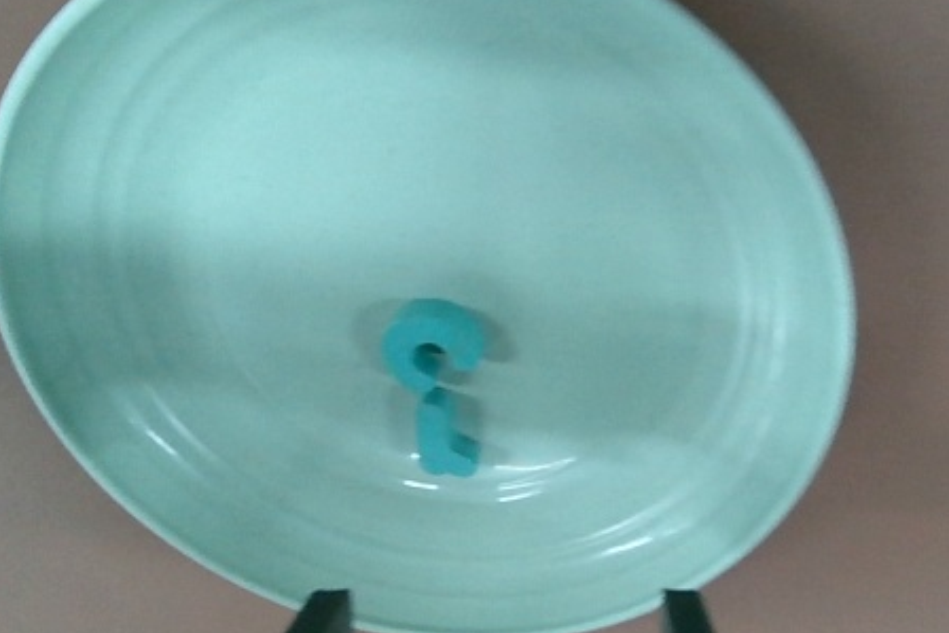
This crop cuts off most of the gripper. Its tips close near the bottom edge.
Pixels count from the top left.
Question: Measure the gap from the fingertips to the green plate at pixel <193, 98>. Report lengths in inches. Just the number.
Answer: 5.2

